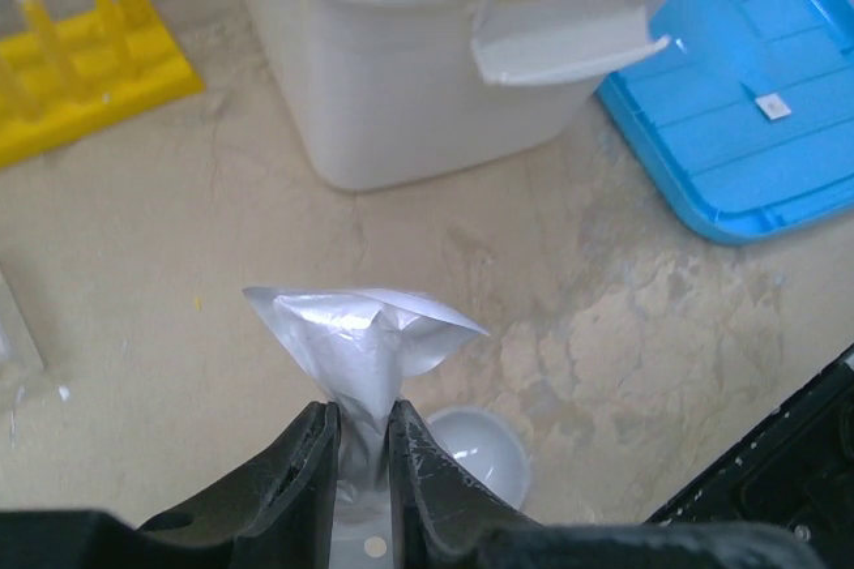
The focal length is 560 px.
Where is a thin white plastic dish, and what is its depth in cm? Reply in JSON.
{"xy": [470, 431], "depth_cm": 30.0}
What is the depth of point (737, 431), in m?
0.338
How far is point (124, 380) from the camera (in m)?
0.301
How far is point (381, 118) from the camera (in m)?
0.281
